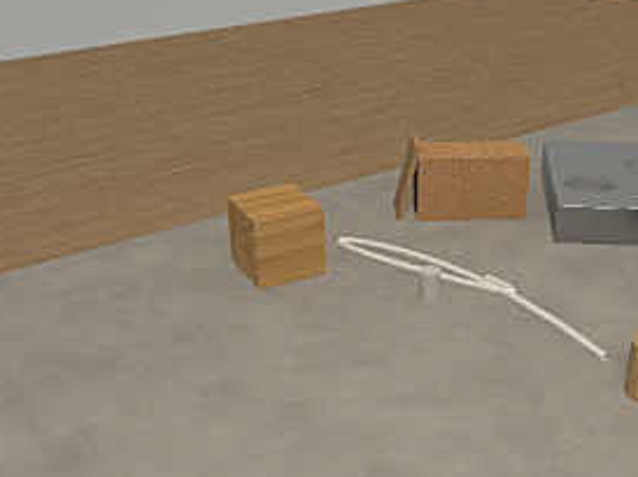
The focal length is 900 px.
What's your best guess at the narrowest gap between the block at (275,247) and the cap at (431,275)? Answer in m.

0.09 meters

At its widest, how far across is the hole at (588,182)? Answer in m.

0.05 meters

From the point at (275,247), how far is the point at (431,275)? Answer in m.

0.13 meters

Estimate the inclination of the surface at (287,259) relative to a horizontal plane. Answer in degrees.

90 degrees

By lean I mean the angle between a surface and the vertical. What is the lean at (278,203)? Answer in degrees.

89 degrees

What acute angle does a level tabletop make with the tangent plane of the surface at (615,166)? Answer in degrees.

0 degrees

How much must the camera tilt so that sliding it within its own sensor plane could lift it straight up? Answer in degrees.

25 degrees

